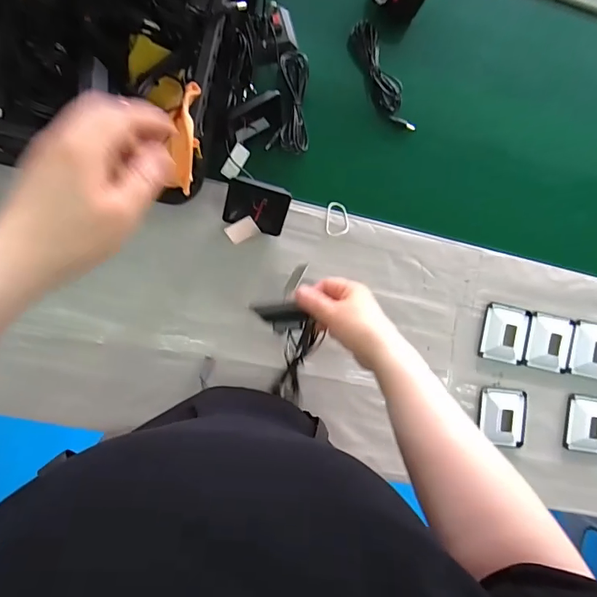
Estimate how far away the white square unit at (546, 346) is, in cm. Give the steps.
Endpoints: (553, 316), (544, 370)
Actual size ≈ 7.9 cm
Size in pixels = √((553 - 544)² + (370 - 316)²) = 55 px
Focal length ≈ 430 px
Distance from the camera = focal length × actual size / size in pixels = 430 × 7.9 / 55 = 61.8 cm
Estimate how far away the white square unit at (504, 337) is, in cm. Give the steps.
Endpoints: (509, 306), (499, 361)
Actual size ≈ 7.9 cm
Size in pixels = √((509 - 499)² + (361 - 306)²) = 56 px
Distance from the camera = focal length × actual size / size in pixels = 430 × 7.9 / 56 = 60.7 cm
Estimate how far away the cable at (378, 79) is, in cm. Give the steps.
Endpoints: (359, 21), (411, 132)
Actual size ≈ 17.1 cm
Size in pixels = √((411 - 359)² + (132 - 21)²) = 123 px
Distance from the camera = focal length × actual size / size in pixels = 430 × 17.1 / 123 = 59.8 cm
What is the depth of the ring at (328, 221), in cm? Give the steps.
Endpoints: (336, 201), (336, 237)
Actual size ≈ 4.7 cm
Size in pixels = 237 - 201 = 36 px
Distance from the camera = focal length × actual size / size in pixels = 430 × 4.7 / 36 = 56.1 cm
